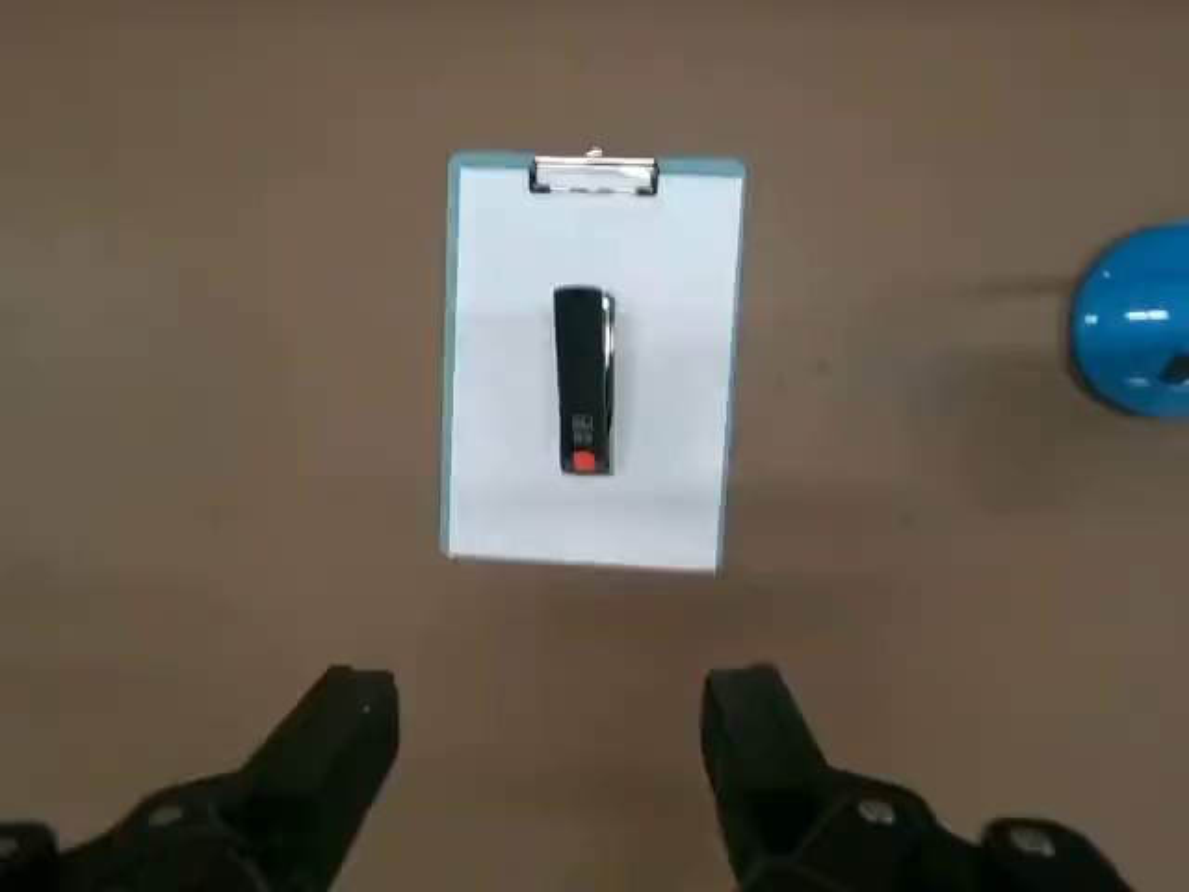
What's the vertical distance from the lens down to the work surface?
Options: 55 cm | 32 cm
55 cm

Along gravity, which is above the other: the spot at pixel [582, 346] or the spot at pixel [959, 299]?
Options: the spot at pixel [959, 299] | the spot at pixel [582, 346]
the spot at pixel [582, 346]

